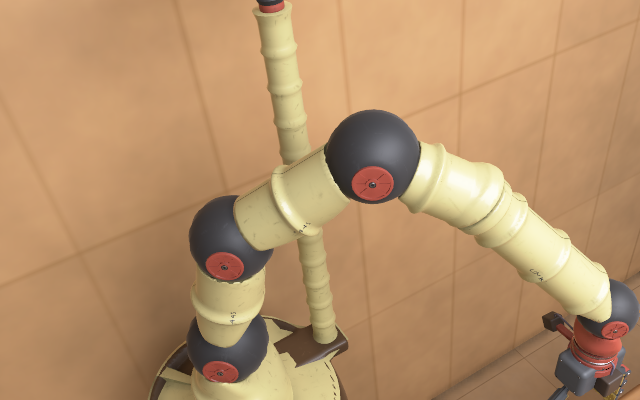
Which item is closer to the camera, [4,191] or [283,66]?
[283,66]

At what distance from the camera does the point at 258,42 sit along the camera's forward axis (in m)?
1.077

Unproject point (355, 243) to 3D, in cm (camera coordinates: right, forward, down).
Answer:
(8.8, 149.1, 10.8)

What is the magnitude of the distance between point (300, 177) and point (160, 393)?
0.618 metres

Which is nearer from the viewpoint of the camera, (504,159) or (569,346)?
(569,346)

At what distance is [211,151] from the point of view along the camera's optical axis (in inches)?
45.08

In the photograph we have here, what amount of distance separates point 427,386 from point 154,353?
107.6 centimetres

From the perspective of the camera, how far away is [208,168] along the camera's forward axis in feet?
3.810

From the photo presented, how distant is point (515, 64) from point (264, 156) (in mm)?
675

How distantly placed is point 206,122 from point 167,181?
0.445ft

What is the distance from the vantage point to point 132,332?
1.277 m

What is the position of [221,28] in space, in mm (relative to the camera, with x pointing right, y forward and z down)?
(-169, 1029, -295)

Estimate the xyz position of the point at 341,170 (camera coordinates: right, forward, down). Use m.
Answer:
(0.024, 0.664, -0.033)

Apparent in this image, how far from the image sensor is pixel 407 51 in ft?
4.132

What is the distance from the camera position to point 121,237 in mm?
1143

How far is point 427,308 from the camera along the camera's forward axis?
1.808m

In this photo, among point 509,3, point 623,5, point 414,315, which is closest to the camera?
point 509,3

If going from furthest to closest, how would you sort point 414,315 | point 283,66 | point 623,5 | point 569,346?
point 414,315, point 623,5, point 569,346, point 283,66

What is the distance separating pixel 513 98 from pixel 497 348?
3.459 feet

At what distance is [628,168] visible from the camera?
78.08 inches

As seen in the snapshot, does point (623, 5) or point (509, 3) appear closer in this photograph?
point (509, 3)

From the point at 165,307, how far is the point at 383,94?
2.152 ft

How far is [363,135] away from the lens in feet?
2.134
